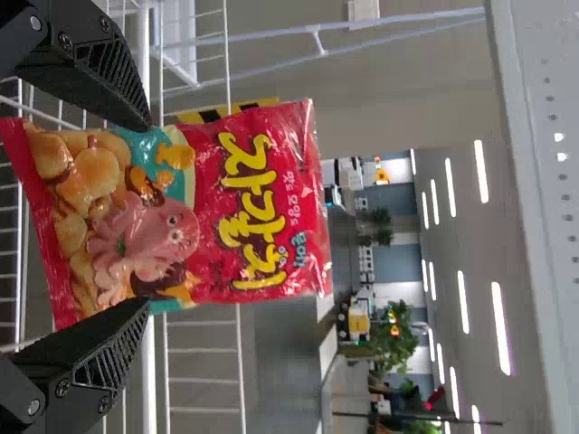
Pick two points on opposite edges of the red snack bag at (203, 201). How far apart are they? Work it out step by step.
Physical size: about 21.9 cm
Edges: (35, 222), (321, 187)
Size in the image = sqrt((321 - 35)^2 + (222 - 187)^2) = 288 px
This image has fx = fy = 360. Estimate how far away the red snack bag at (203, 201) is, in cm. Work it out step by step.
Distance = focal length * physical size / size in the image = 360 * 21.9 / 288 = 27.4 cm
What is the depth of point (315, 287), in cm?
31.3
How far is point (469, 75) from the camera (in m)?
1.25
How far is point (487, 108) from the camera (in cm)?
147.6
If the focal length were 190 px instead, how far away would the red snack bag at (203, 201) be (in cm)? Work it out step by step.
Distance = focal length * physical size / size in the image = 190 * 21.9 / 288 = 14.4 cm
